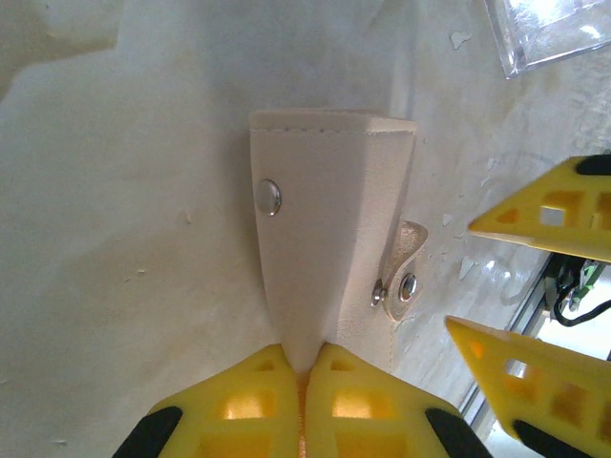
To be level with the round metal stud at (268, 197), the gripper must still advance 0.006 m.
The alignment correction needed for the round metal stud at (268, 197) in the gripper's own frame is 0.007 m to the left and 0.043 m up.
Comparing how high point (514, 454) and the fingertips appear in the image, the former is lower.
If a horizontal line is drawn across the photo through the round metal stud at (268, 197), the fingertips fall below it.
